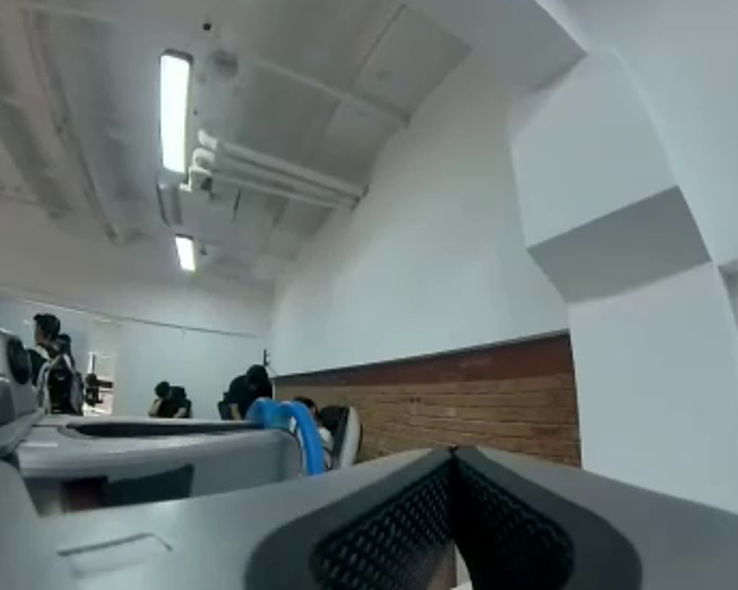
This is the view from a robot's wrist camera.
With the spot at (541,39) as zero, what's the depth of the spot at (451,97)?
~1.04 meters

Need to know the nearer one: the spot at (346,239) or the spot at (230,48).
The spot at (230,48)

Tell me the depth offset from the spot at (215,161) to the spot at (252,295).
~3.26 meters

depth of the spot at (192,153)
~2.40 meters

